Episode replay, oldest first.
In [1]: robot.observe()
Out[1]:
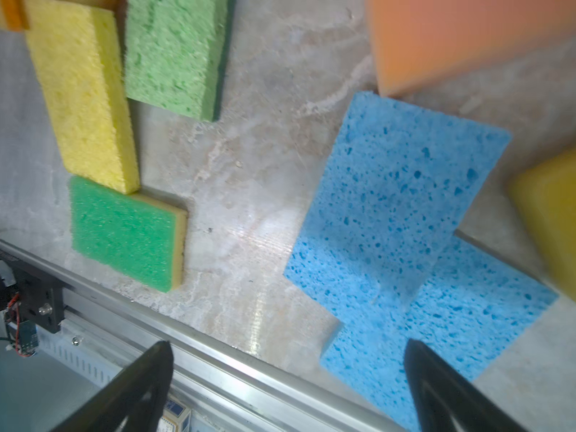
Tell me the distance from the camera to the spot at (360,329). 14.2 cm
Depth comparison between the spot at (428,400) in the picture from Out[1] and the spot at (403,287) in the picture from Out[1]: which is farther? the spot at (403,287) in the picture from Out[1]
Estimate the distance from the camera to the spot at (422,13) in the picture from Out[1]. 10.4 cm
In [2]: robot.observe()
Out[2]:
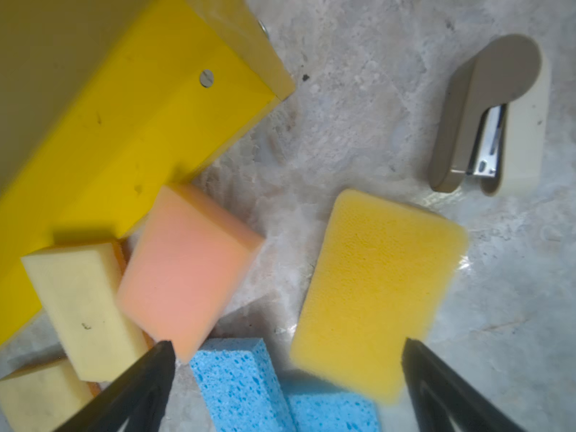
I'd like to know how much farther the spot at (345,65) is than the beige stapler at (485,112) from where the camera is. 3.1 cm
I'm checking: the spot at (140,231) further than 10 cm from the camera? yes
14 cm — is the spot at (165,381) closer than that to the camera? yes
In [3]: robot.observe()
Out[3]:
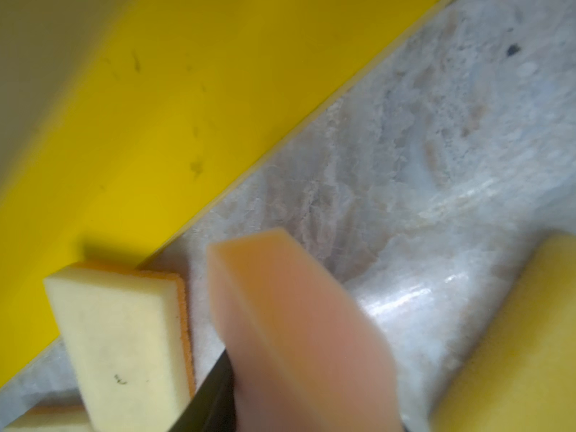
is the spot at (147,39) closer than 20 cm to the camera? yes
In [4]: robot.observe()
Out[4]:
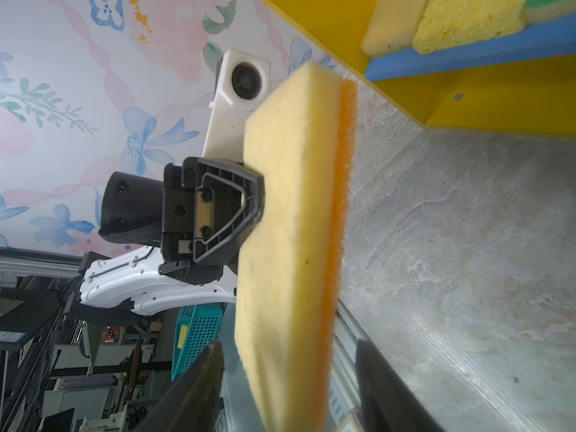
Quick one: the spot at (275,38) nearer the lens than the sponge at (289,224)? no
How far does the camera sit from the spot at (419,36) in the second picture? 13.2 cm
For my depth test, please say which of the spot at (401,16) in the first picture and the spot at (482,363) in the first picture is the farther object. the spot at (482,363) in the first picture
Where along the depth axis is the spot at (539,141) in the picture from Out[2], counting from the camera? 10.9 cm
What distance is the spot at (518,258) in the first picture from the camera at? 13.3 cm
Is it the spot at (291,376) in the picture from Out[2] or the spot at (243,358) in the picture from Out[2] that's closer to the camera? the spot at (243,358) in the picture from Out[2]
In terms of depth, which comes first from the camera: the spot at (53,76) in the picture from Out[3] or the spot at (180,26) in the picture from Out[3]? the spot at (180,26) in the picture from Out[3]
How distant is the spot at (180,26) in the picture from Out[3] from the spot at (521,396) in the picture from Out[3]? 19.3 cm
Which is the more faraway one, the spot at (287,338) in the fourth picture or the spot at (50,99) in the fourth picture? the spot at (50,99) in the fourth picture
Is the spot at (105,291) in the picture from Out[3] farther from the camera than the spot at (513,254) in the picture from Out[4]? no
